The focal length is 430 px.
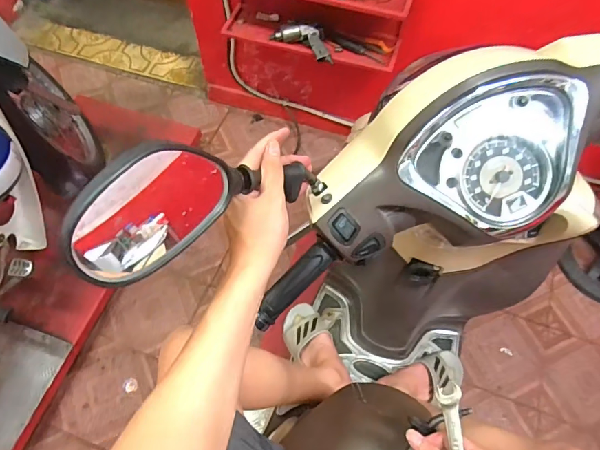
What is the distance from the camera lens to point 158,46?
2246 millimetres

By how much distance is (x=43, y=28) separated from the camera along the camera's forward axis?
2.25 meters

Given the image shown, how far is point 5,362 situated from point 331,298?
3.427ft

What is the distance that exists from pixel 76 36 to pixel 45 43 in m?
0.16

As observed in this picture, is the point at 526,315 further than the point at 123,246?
Yes

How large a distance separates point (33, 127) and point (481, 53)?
51.43 inches

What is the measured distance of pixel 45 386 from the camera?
1329 mm

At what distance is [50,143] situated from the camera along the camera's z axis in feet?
4.48

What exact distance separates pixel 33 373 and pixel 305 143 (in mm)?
1398

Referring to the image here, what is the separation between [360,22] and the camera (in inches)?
59.43

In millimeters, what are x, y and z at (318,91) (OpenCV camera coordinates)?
(76, -551, 1767)

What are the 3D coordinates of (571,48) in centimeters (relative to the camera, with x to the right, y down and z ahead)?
(30.9, -20.1, 48.5)

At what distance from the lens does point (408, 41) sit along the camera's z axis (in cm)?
150.3

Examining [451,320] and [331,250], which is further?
[451,320]

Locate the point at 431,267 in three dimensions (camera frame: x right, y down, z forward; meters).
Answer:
(0.252, 0.081, 0.821)

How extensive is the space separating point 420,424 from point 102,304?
4.155 feet

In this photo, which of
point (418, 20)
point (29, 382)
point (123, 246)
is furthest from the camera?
point (418, 20)

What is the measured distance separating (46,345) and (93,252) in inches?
33.71

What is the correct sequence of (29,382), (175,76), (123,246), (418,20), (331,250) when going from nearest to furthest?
(331,250)
(123,246)
(29,382)
(418,20)
(175,76)

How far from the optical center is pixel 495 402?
1.41 m

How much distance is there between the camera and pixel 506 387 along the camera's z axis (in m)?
1.43

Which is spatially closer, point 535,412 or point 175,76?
point 535,412

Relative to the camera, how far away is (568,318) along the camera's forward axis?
155.7 cm
